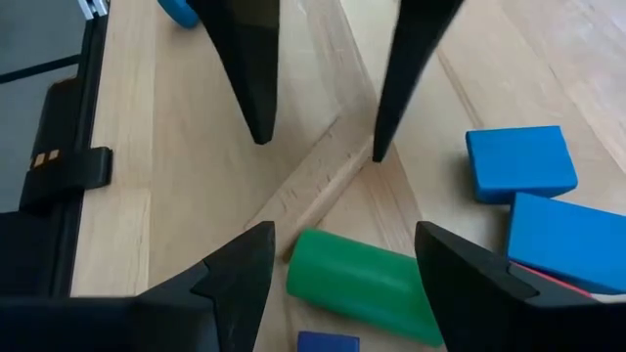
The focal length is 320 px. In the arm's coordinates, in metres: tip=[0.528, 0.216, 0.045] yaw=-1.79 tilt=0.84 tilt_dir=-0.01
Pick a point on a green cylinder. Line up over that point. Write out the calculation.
Green cylinder: pixel (353, 278)
Where the gripper would land: (355, 245)
Error right in the picture ~ -0.001 m
Error up in the picture ~ -0.014 m
Picture right, in the arm's axes = (cos(yaw), sin(yaw)) = (cos(-1.79), sin(-1.79)) = (-0.217, -0.976)
Picture up, in the arm's axes = (-sin(yaw), cos(yaw)) = (0.976, -0.217)
Move = error right * picture right + error up * picture up = -0.001 * (-0.217, -0.976) + (-0.014) * (0.976, -0.217) = (-0.013, 0.004) m
Target = tip + move = (0.528, 0.216) + (-0.013, 0.004) = (0.515, 0.220) m
Length of the move = sqrt((-0.013)**2 + 0.004**2) = 0.014 m
Already lined up (within 0.02 m)? 0.014 < 0.02, so yes
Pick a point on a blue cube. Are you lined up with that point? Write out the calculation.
Blue cube: pixel (520, 160)
Where the gripper would land: (355, 245)
Error right in the picture ~ 0.070 m
Error up in the picture ~ 0.033 m
Picture right, in the arm's axes = (cos(yaw), sin(yaw)) = (cos(-1.79), sin(-1.79)) = (-0.217, -0.976)
Picture up, in the arm's axes = (-sin(yaw), cos(yaw)) = (0.976, -0.217)
Move = error right * picture right + error up * picture up = 0.070 * (-0.217, -0.976) + 0.033 * (0.976, -0.217) = (0.017, -0.075) m
Target = tip + move = (0.528, 0.216) + (0.017, -0.075) = (0.545, 0.141) m
Length of the move = sqrt(0.017**2 + (-0.075)**2) = 0.077 m
Lined up (within 0.02 m)? 0.077 >= 0.02, so no
